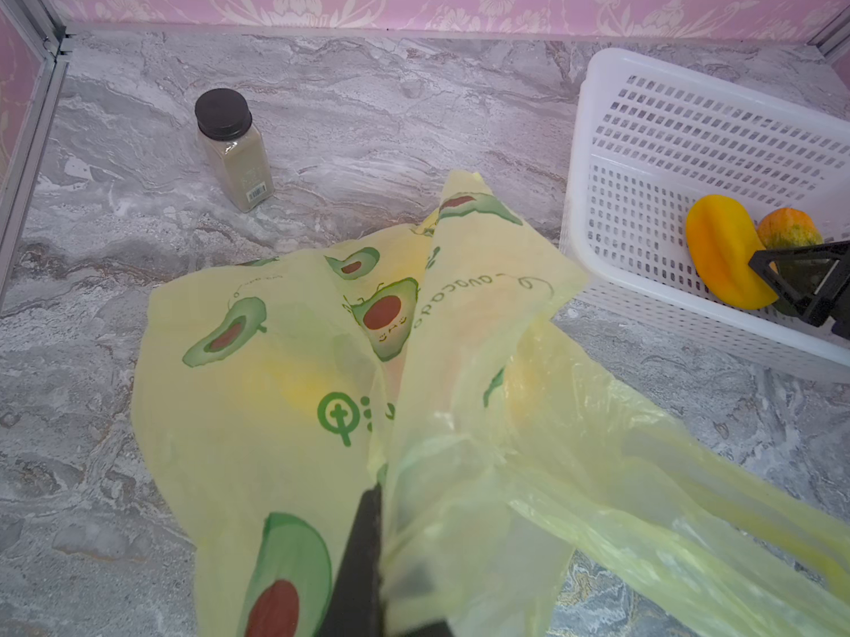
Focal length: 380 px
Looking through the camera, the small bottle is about 0.321 m away.
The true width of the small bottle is 0.047 m.
